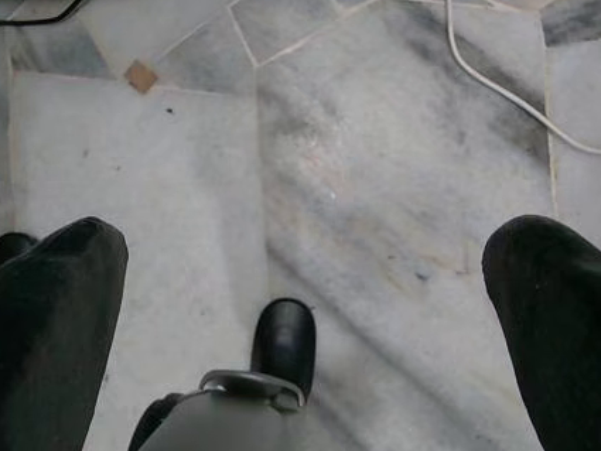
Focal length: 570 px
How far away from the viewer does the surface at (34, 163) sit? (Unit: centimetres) 64 centimetres
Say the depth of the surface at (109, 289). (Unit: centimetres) 9 centimetres
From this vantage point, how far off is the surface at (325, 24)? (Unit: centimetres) 64 centimetres
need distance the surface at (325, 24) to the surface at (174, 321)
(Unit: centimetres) 37 centimetres
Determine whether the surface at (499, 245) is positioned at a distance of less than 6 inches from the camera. yes
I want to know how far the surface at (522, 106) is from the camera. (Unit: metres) 0.64 metres
